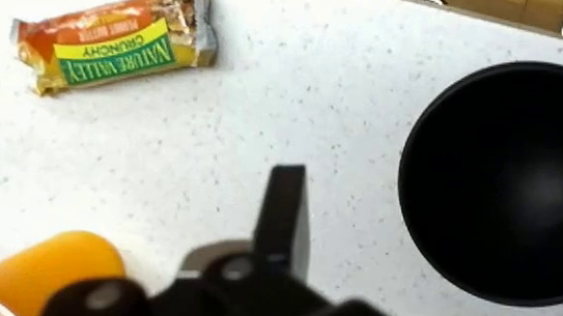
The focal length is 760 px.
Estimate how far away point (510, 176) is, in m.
0.422
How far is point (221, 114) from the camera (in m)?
0.442
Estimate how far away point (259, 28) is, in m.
0.431
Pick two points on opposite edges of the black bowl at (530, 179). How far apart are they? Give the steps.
True size ≈ 12.1 cm
Opposite edges: (528, 62), (528, 305)
Apparent size = 305 - 62 = 243 px
